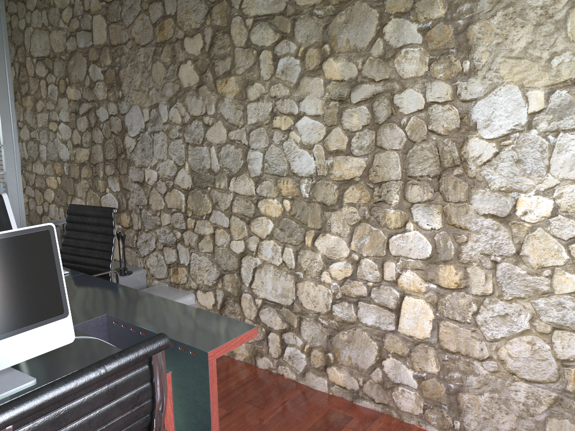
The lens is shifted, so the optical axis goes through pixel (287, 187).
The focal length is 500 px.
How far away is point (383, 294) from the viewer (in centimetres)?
253

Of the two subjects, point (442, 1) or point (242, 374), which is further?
point (242, 374)

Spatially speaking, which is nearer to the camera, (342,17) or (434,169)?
(434,169)

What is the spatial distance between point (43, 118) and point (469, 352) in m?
3.89

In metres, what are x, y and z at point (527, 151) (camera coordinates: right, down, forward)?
(0.98, -0.15, 2.04)

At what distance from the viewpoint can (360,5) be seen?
2.41 metres

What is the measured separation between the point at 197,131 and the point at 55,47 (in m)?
1.80

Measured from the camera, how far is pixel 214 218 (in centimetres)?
320

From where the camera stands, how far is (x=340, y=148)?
2.58m

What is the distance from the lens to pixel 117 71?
144 inches

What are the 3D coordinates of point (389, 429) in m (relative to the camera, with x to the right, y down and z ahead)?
(0.51, 1.21, 2.49)

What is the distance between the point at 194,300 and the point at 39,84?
8.04ft

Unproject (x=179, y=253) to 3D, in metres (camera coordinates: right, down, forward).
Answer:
(-0.75, 0.46, 3.47)

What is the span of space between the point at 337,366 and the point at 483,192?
127 cm

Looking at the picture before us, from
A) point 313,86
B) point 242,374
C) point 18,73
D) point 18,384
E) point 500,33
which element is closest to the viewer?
point 18,384

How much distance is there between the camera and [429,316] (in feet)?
7.84

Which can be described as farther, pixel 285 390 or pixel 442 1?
pixel 285 390

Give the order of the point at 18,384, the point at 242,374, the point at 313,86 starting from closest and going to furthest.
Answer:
the point at 18,384 → the point at 313,86 → the point at 242,374

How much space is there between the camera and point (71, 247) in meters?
3.23

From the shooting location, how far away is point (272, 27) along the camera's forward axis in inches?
108

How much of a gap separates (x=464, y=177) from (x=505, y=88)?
16.3 inches

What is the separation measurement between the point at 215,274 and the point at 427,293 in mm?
1451

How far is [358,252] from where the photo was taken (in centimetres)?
259
